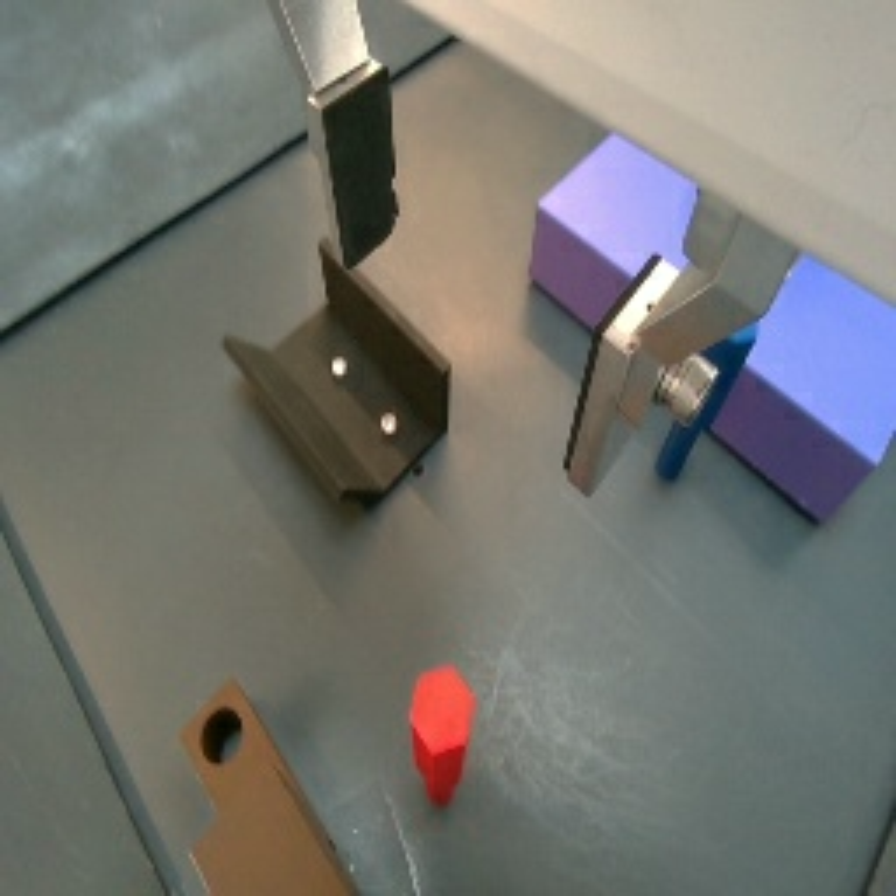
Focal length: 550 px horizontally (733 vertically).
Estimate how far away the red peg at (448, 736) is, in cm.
19.6
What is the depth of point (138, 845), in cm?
24.8
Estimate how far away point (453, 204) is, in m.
0.458
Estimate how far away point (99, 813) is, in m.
0.249
